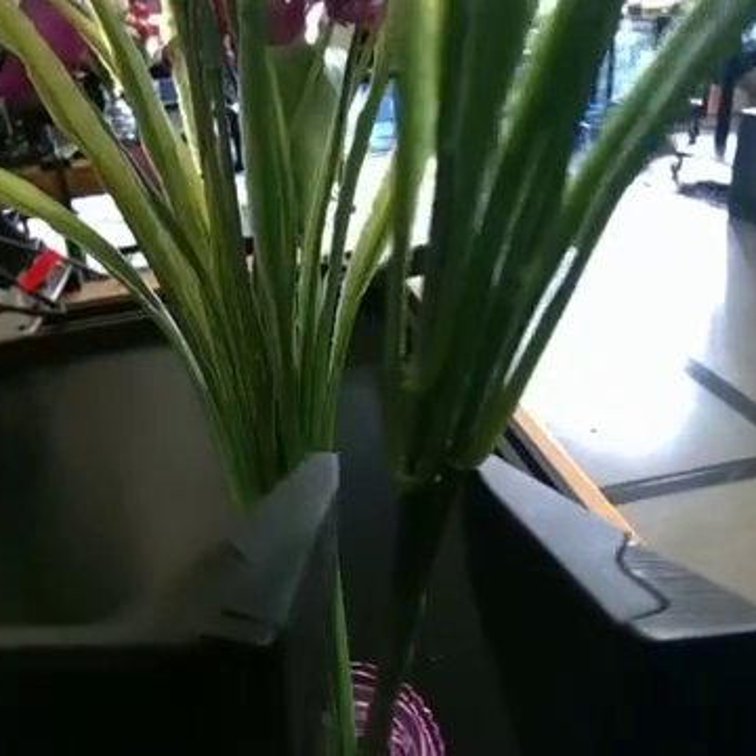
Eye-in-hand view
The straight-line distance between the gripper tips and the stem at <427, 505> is 0.3 inches.
